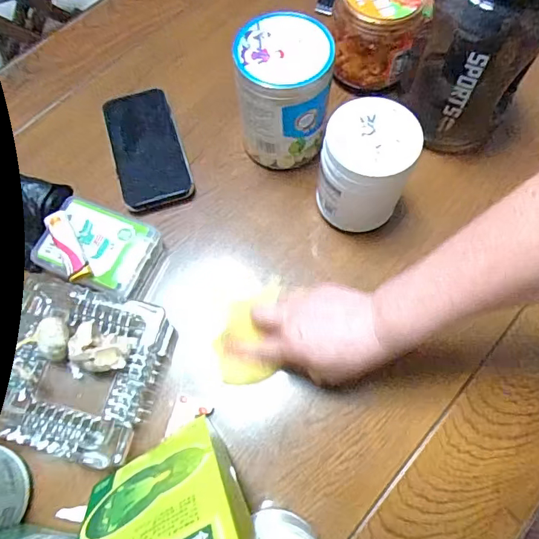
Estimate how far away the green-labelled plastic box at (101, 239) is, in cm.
48.7
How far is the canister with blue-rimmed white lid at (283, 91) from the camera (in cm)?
50.1
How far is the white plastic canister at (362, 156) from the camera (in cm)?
47.5
